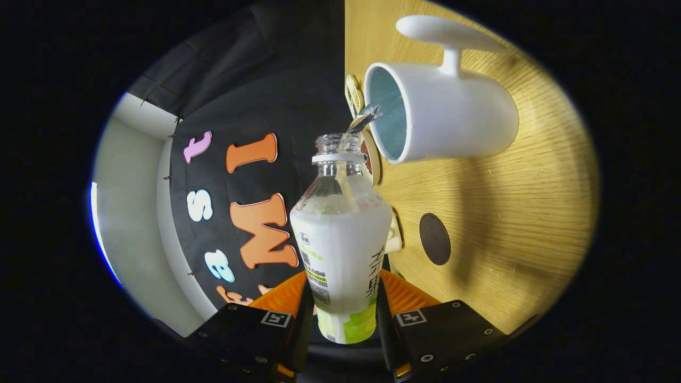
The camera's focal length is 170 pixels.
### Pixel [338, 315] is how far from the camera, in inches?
Depth: 4 inches.

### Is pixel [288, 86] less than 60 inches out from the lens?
Yep

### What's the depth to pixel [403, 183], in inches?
I'd say 13 inches.

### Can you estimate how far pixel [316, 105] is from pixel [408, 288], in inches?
Approximately 34 inches.

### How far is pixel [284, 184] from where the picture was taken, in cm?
About 69 centimetres from the camera.

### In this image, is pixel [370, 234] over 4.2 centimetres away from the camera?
Yep

